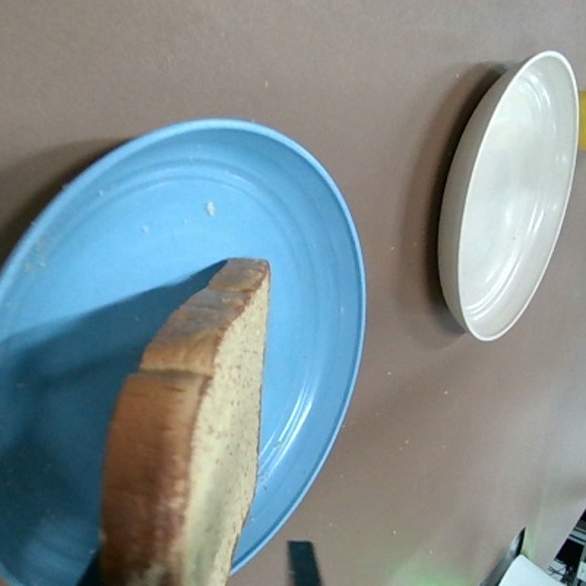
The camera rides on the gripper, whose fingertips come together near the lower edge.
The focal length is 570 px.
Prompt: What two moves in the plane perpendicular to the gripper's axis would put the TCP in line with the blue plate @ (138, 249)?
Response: left by 27 mm, up by 97 mm

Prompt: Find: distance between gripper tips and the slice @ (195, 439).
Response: 67 mm

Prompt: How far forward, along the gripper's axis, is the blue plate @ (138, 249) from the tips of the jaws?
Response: 45 mm

